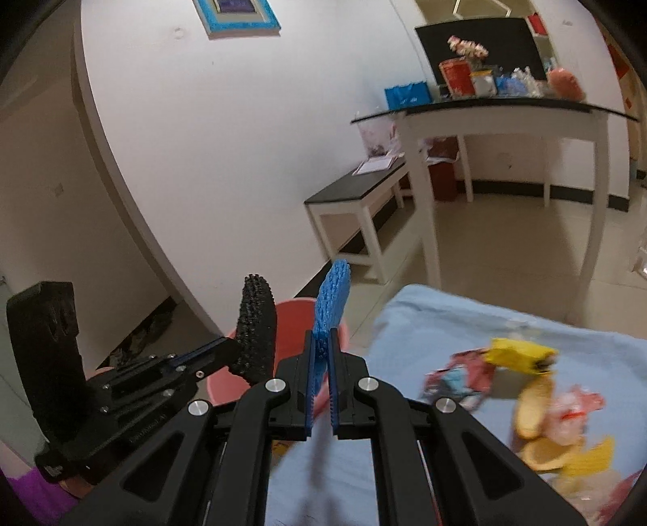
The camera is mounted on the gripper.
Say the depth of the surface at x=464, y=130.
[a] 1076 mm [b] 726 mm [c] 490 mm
c

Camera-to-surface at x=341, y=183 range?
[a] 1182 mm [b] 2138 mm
a

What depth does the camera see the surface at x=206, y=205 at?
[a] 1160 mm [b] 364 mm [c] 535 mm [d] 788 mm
d

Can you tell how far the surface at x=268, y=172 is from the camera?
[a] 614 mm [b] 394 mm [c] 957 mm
c

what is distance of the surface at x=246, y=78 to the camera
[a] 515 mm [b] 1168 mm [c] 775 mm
c

